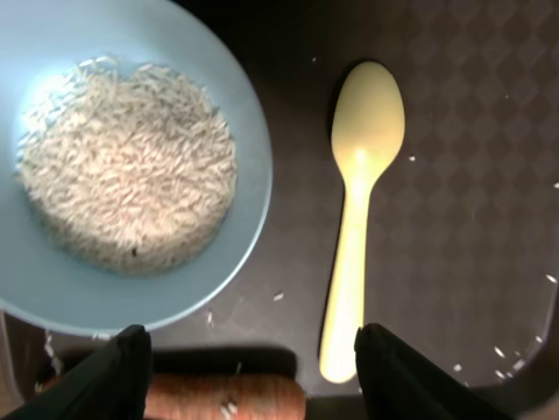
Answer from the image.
> How far is point <353, 175> from me, looking through this camera in cm? No need to be exact.
18
> How far is point <384, 78> from me, looking through this camera in cm? No need to be exact.
17
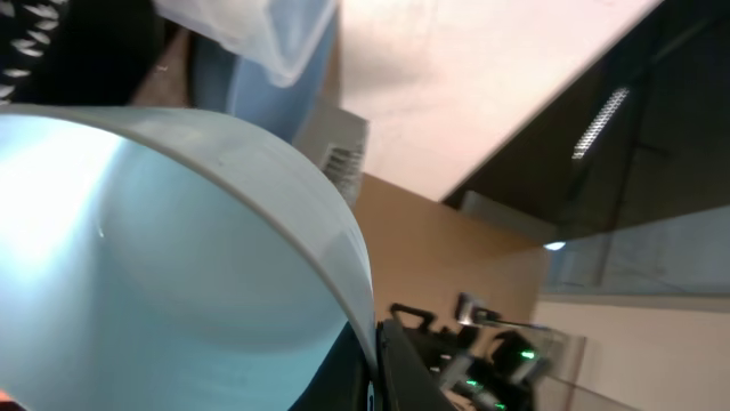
> How far is point <650, 159> from me, looking through this camera in cm? No need to be exact.
233
> How far is point <632, 329> from me, looking through this camera in cm? No need to be exact.
235
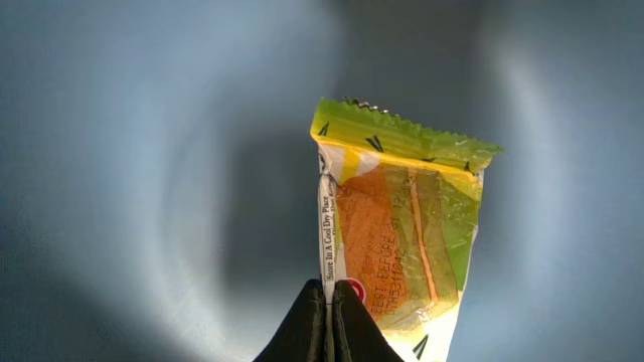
> How far is point <519, 36> from me, looking through this camera in cm? No need to be exact.
13
> How far is point <567, 29> from me, looking through this camera in cm? No need to be exact.
13
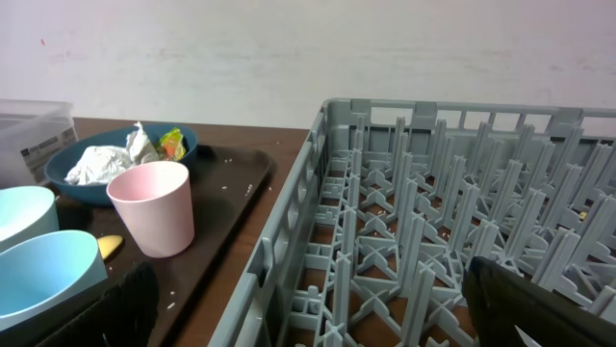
> How far is point <400, 226> from me, looking through this camera in cm? No need to be exact.
32
> How far is point <305, 49> from me, looking through this camera in cm? No need to be exact.
56
